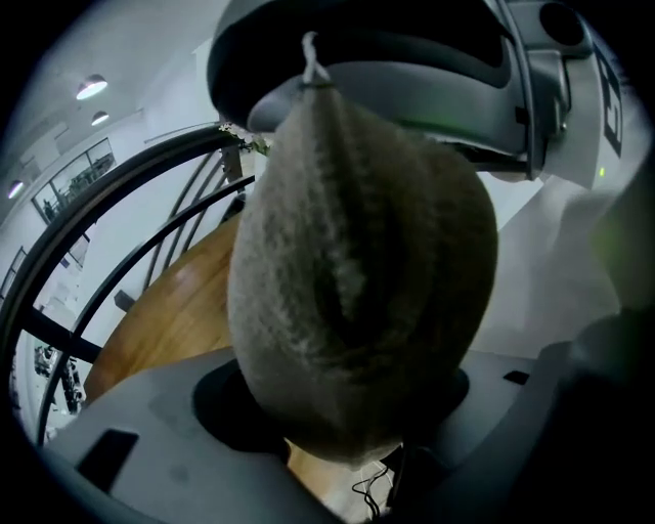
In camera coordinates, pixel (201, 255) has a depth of 38 cm.
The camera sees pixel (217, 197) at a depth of 49 cm.
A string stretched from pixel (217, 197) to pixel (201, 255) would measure 25 cm.
